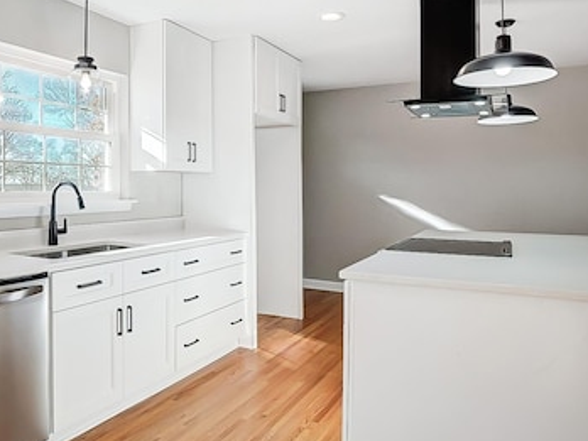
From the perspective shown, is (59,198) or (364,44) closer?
(59,198)

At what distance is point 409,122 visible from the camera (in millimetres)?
5514

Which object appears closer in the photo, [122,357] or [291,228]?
[122,357]

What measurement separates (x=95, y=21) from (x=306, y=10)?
4.61 ft

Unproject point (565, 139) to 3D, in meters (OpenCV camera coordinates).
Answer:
(2.55, -0.79, 5.06)

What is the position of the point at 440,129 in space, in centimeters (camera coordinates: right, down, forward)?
(151, -98, 541)

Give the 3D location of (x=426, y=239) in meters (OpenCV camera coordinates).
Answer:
(0.79, 0.10, 3.17)

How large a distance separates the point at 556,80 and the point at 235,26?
10.9 ft

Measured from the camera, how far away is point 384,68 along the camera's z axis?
4.89m

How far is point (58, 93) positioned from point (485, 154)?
13.6 feet

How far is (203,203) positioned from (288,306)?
140 cm

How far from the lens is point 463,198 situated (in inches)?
212

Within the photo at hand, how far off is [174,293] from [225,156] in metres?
1.26

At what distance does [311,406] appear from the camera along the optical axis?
9.53 feet

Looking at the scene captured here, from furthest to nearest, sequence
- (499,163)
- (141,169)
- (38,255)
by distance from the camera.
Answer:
1. (499,163)
2. (141,169)
3. (38,255)

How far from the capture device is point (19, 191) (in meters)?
2.71

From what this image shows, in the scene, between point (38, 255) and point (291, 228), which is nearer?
point (38, 255)

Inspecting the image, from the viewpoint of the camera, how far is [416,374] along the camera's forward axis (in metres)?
2.06

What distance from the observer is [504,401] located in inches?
76.7

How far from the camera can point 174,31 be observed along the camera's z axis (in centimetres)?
336

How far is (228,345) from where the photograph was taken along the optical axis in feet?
12.0

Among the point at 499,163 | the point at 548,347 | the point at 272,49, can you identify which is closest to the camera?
the point at 548,347

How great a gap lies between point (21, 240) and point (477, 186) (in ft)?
14.3
